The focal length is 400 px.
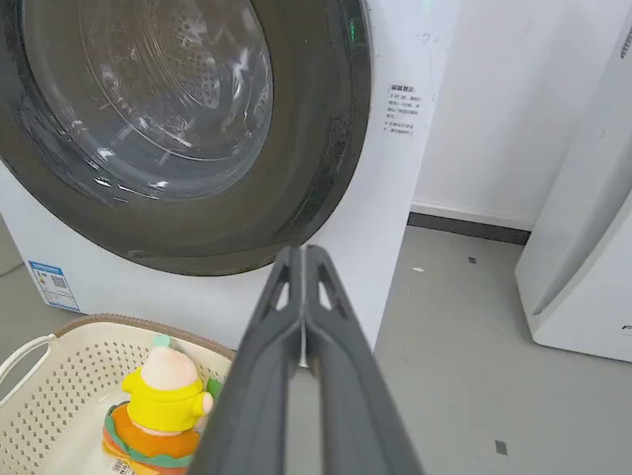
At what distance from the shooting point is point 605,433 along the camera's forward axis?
2.098ft

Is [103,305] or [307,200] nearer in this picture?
[307,200]

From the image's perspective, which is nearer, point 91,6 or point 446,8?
point 446,8

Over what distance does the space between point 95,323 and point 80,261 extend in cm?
12.6

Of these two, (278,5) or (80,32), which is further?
(80,32)

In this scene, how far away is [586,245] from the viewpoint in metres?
0.648

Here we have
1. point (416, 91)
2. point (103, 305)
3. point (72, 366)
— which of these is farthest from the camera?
point (103, 305)

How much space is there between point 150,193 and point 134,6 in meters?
0.210

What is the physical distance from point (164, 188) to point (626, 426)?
31.44 inches

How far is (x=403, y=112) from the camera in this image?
385mm

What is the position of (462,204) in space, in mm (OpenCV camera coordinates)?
(355, -82, 995)

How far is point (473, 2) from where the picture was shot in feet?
2.439

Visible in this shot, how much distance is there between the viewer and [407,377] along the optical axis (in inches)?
27.49

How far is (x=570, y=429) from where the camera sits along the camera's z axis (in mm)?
642

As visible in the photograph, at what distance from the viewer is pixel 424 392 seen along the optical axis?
681 mm

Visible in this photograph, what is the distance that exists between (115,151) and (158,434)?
1.224 ft

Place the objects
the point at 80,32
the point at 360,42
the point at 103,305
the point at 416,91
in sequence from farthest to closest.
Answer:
the point at 103,305, the point at 80,32, the point at 416,91, the point at 360,42

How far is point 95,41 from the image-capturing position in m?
0.440

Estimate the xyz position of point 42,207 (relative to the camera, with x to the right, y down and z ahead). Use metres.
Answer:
(-0.405, -0.045, 0.569)

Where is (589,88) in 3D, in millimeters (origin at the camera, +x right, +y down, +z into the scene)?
(523, -286, 779)

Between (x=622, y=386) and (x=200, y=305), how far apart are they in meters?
0.737

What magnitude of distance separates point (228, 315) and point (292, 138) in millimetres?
342

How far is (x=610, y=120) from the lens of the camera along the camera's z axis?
23.41 inches
